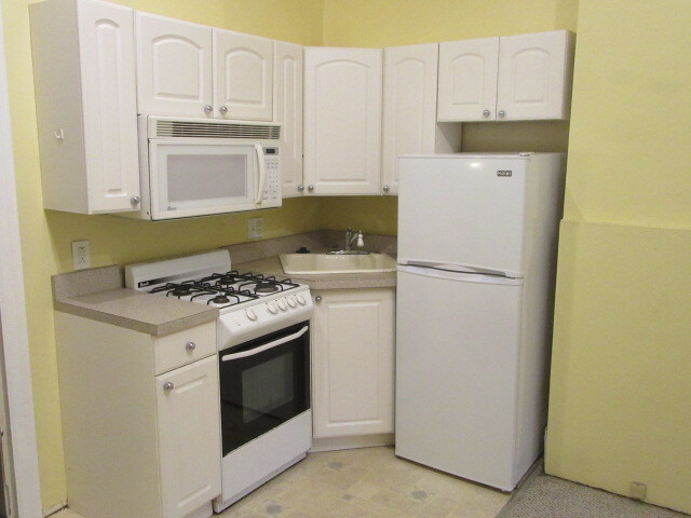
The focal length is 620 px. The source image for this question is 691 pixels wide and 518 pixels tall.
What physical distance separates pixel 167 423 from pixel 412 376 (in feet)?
3.89

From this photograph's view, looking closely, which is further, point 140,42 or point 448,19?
point 448,19

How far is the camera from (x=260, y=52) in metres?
2.89

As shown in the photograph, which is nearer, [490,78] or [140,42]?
[140,42]

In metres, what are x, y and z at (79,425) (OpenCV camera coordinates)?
(-1.09, 0.68, 2.53)

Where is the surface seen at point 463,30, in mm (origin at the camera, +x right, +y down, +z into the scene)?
(630, -1218, 3299)

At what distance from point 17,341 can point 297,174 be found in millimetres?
1513

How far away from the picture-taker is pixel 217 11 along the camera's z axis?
9.92 ft

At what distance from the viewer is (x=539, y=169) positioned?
2633mm

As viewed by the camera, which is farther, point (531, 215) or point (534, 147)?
point (534, 147)

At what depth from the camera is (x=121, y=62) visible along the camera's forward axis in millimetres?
2289

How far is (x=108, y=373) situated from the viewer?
2.37 metres

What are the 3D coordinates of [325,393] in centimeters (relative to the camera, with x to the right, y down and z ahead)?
(-10, 66, 304)

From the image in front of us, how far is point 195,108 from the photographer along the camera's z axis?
8.56 ft

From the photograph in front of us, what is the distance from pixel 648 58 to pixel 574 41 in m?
0.42

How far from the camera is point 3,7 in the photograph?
7.28 ft

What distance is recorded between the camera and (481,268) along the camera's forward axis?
2.67 metres

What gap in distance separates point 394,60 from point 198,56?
1.06 metres

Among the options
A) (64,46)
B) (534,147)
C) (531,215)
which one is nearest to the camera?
(64,46)

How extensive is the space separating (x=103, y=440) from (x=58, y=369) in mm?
361

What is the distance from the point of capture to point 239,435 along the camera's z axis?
2609mm

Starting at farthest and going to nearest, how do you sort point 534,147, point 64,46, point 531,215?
point 534,147
point 531,215
point 64,46

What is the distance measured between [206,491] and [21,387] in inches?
32.7
